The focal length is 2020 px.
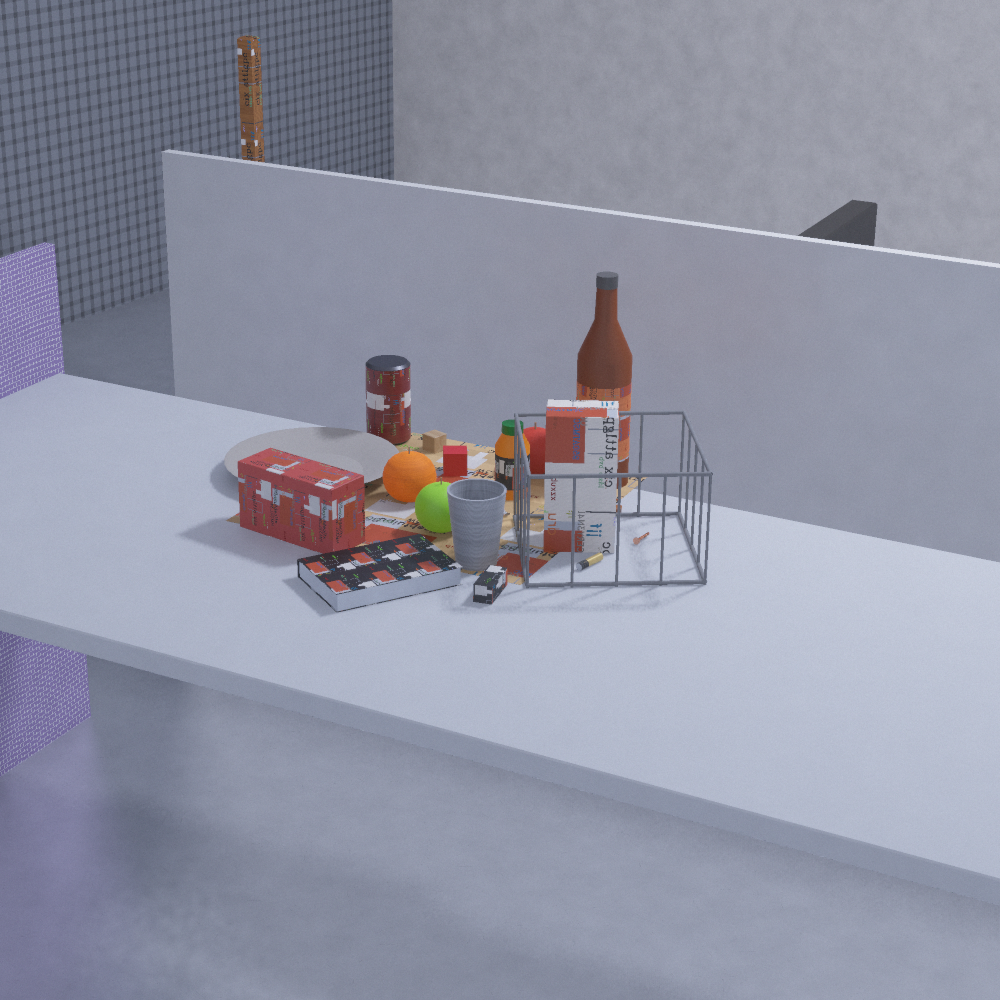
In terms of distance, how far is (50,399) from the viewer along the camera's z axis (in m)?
3.15

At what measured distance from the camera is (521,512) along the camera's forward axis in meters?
2.60

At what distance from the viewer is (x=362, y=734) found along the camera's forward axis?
3.47 m

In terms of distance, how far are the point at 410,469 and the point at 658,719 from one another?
66.5 cm

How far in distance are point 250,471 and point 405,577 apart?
0.966 feet

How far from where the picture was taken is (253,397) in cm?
351.5

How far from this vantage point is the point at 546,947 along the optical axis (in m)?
2.90

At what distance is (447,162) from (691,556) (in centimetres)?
416.7

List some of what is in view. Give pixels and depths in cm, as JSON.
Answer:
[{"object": "box", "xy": [301, 501], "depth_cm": 260.7}, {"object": "cube", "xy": [434, 441], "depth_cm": 293.9}]

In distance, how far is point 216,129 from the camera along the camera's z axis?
5.94 metres

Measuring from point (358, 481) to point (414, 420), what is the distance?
771 millimetres

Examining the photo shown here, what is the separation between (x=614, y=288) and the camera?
2.74 metres

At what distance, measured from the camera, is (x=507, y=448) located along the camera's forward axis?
275.9 cm

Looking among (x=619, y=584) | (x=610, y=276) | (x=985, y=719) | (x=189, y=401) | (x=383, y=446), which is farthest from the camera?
(x=189, y=401)

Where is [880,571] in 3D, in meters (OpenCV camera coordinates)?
(0.485, 0.091, 2.580)

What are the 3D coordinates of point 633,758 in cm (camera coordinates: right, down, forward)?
(14.1, 27.3, 213.3)

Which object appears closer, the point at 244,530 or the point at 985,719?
the point at 985,719
